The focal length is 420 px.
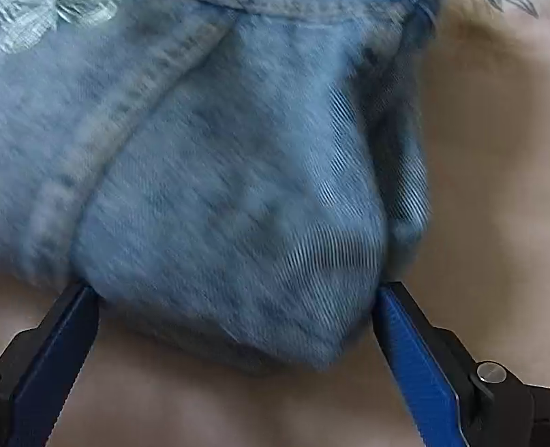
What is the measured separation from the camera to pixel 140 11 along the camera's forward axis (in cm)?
14.8

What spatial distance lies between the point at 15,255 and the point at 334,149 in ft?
0.354

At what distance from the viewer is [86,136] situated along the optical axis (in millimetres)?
120

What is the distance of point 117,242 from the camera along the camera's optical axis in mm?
112

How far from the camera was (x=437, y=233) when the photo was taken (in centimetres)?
16.0

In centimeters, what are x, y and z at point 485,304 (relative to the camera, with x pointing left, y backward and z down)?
(-8.2, -14.8, 3.3)

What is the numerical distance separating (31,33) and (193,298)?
12.9 cm

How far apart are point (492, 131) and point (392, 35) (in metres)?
0.079

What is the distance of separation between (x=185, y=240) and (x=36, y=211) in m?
0.050

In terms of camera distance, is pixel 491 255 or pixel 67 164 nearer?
pixel 67 164

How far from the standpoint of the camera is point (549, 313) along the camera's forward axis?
14.4cm

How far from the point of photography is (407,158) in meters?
0.135

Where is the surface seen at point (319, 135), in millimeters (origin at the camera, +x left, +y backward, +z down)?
(-13, -124, -26)

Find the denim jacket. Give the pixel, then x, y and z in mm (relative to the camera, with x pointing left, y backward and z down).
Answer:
[193,90], at (27, -131, -43)

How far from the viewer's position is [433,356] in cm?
8.3

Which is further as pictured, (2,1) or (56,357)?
(2,1)

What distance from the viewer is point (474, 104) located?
18.9cm

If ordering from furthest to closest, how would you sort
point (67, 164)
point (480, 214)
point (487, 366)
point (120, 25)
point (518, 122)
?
point (518, 122), point (480, 214), point (120, 25), point (67, 164), point (487, 366)
